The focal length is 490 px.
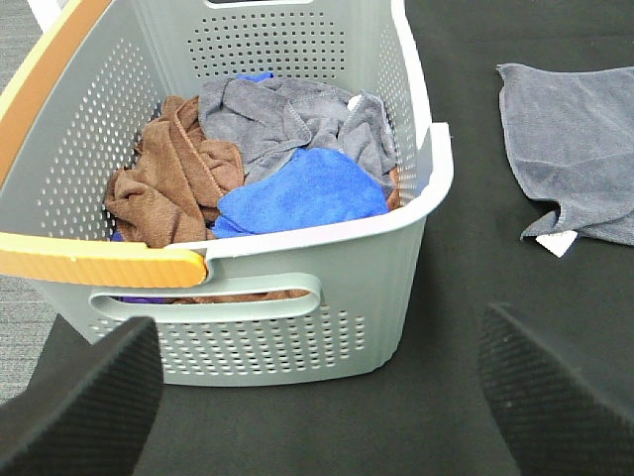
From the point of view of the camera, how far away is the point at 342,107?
1.655 ft

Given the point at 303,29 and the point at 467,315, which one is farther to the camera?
the point at 303,29

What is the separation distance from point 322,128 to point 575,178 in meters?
0.247

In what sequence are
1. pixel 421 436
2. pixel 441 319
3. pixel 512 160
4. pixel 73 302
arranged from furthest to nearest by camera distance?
pixel 512 160
pixel 441 319
pixel 421 436
pixel 73 302

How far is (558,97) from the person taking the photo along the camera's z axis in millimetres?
576

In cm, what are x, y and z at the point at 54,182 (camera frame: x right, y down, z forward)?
(-18.0, -2.3, 34.2)

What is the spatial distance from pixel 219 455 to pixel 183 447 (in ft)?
0.087

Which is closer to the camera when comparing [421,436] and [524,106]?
[421,436]

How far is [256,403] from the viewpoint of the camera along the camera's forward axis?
36.0cm

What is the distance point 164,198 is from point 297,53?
24.1 centimetres

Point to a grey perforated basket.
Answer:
(417, 188)

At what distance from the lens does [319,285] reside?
25.2 centimetres

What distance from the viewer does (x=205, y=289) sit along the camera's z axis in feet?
0.788

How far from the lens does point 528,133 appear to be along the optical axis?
1.760ft

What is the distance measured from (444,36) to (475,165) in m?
0.262

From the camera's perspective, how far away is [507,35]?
67.4 cm

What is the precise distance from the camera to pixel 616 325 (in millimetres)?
383

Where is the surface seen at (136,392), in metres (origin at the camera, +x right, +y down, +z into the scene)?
(-0.038, 0.037, 0.105)

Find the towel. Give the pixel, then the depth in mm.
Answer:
(575,149), 515 mm
